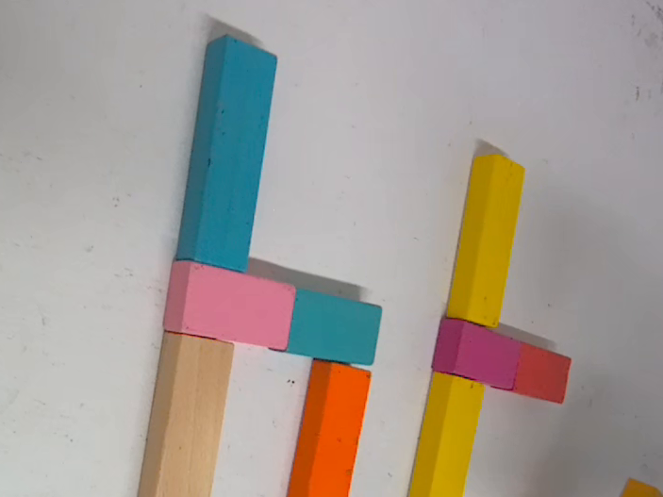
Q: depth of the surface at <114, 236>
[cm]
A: 24.7 cm
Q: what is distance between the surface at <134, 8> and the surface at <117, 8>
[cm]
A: 0.8 cm
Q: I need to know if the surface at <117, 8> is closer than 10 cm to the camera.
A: No
